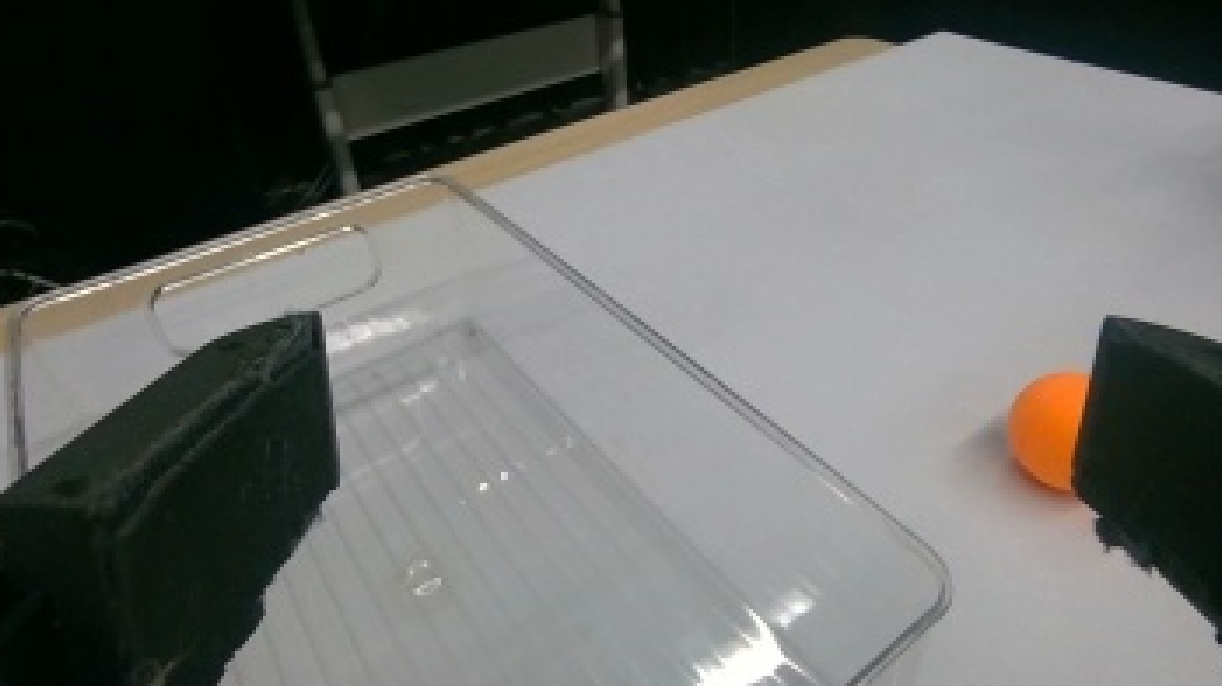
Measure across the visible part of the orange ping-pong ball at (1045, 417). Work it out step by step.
Real span ≈ 3.6 cm
Endpoints: (1035, 479), (1053, 375)
Span in the image = √((1053 - 1035)² + (479 - 375)²) = 106 px
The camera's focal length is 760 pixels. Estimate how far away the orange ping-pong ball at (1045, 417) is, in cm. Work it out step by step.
Distance = focal length × real span / span in the image = 760 × 3.6 / 106 = 25.8 cm
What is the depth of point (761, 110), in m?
0.574
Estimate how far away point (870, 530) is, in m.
0.169
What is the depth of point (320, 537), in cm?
26.7
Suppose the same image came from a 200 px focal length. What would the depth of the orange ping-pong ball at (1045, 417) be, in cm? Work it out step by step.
Distance = focal length × real span / span in the image = 200 × 3.6 / 106 = 6.8 cm
